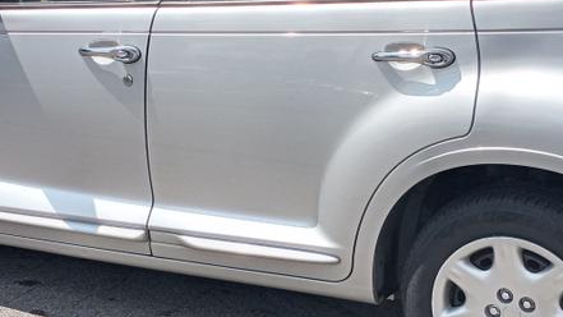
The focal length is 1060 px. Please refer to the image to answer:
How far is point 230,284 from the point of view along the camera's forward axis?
443 centimetres

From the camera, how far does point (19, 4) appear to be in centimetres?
404

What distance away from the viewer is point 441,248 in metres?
3.26

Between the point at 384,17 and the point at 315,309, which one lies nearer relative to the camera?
the point at 384,17

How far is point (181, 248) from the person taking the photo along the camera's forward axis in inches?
149

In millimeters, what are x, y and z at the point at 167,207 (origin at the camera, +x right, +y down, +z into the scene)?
(-405, 175, 3814)

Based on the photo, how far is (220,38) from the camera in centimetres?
358

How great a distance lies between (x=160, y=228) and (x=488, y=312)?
122cm

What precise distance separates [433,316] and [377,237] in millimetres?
307

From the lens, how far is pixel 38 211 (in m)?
4.05

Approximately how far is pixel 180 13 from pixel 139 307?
126 centimetres

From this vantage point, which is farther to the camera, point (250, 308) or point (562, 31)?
point (250, 308)

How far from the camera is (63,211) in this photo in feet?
13.1

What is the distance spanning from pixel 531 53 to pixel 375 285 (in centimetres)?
94

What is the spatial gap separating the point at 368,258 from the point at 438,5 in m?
0.85

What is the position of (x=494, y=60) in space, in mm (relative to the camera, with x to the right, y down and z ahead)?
(640, -293, 3147)

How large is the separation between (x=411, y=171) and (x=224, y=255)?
31.3 inches

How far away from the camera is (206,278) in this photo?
13.7ft

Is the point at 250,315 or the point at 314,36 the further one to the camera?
the point at 250,315

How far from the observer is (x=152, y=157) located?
3.78 metres

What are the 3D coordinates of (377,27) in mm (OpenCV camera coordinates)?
(300, -410, 3301)
